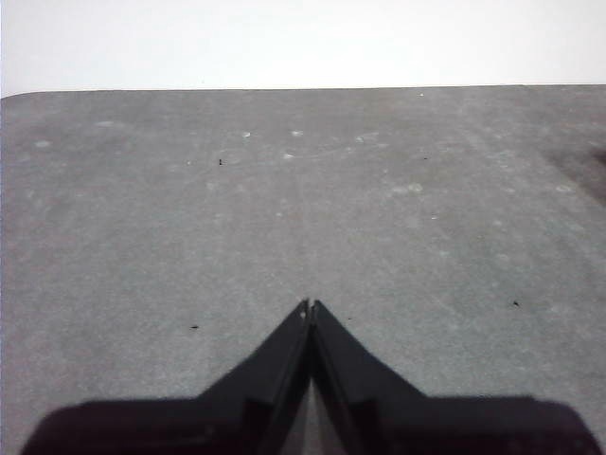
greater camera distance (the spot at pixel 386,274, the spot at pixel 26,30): the spot at pixel 26,30
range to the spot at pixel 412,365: 10 inches
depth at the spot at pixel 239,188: 17 inches
